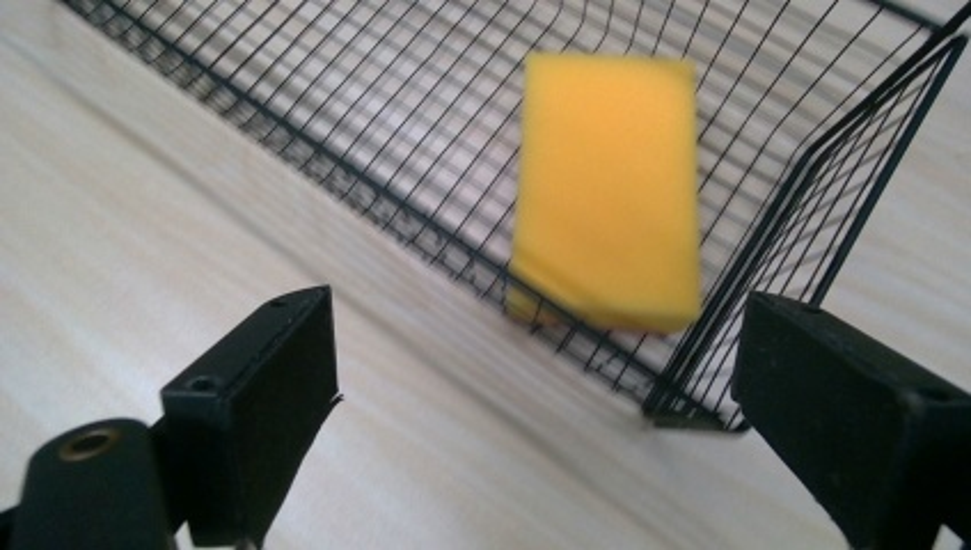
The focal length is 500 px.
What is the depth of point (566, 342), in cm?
20.3
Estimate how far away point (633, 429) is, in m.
0.195
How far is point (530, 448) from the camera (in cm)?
19.4
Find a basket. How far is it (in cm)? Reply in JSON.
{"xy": [369, 85], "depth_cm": 24.1}
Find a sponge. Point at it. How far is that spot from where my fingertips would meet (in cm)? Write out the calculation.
Where the fingertips would meet: pixel (524, 303), depth ≈ 11.2 cm
Sponge: pixel (605, 230), depth ≈ 18.0 cm
Ahead = object depth - fingertip depth = 18.0 - 11.2 = 6.8 cm
Right of the fingertips ≈ 3.5 cm
Down from the fingertips ≈ -2.3 cm
Straight-line distance = √(ahead² + right² + down²) = √(6.8² + 3.5² + (-2.3)²) = 8.0 cm
